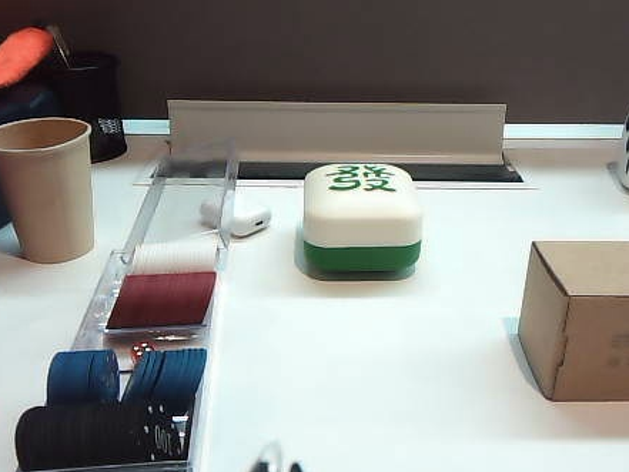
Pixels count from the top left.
> Which is at less depth: the spot at (x=144, y=240) or the spot at (x=628, y=89)?
The spot at (x=144, y=240).
> Of the two, the spot at (x=270, y=290) and the spot at (x=90, y=109), which is closest to the camera?
The spot at (x=270, y=290).
> What's the range from the camera to the spot at (x=499, y=461)?
31.6 cm.
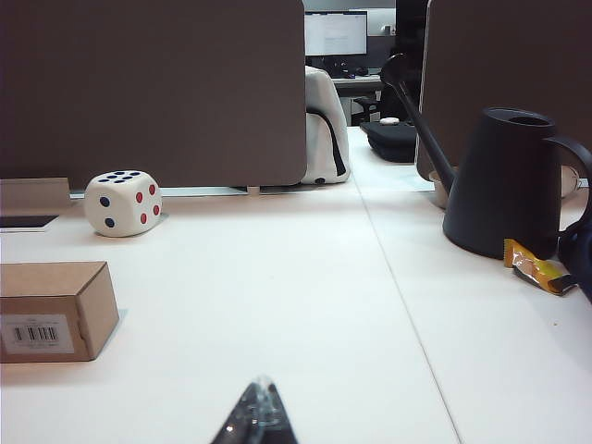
> Which is at less depth: the spot at (x=226, y=236) or the spot at (x=579, y=137)?
The spot at (x=226, y=236).
> Of the two, the spot at (x=536, y=305) and the spot at (x=422, y=90), which is closest to the camera?
The spot at (x=536, y=305).
> What's the range from the camera to the spot at (x=146, y=96)?
70.4 cm.
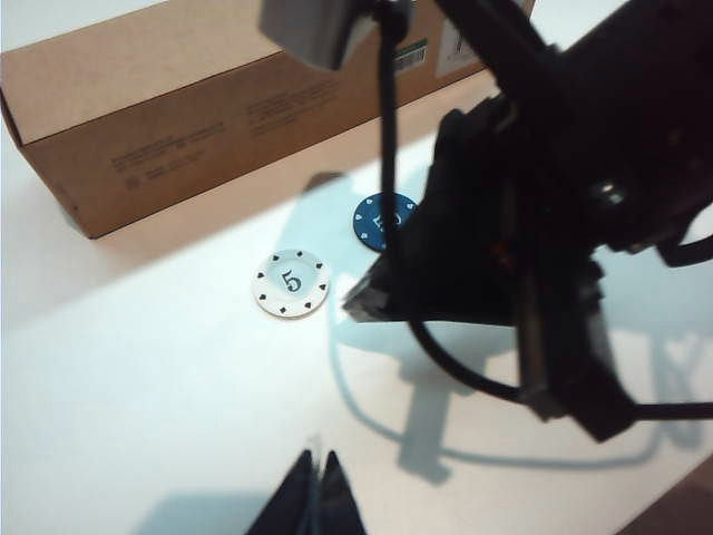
> Which is at less depth: the spot at (x=640, y=227) or the spot at (x=215, y=164)?
The spot at (x=640, y=227).
> Of the two, the spot at (x=634, y=505) and the spot at (x=126, y=269), which is closest to the camera?
The spot at (x=634, y=505).
> What's the range from the camera to the spot at (x=412, y=417)?
22.3 cm.
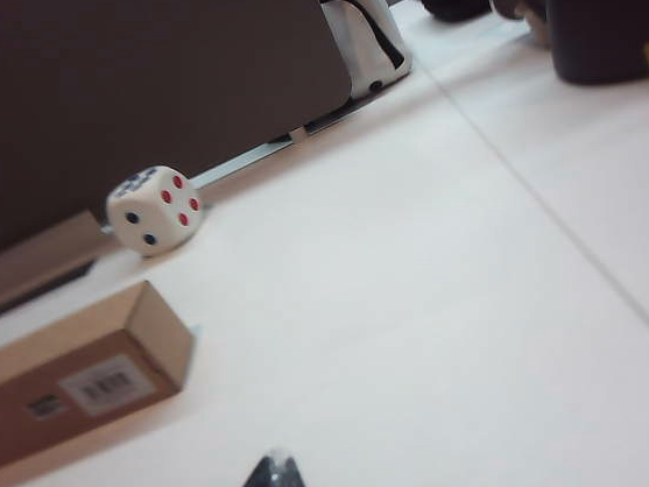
> Which is at less depth: the spot at (x=586, y=367) or the spot at (x=252, y=310)?
The spot at (x=586, y=367).
> Of the two, the spot at (x=206, y=467) and the spot at (x=427, y=225), which is closest to the camera?
The spot at (x=206, y=467).
> What's the range from the camera to the spot at (x=521, y=289)?
31.4 cm.
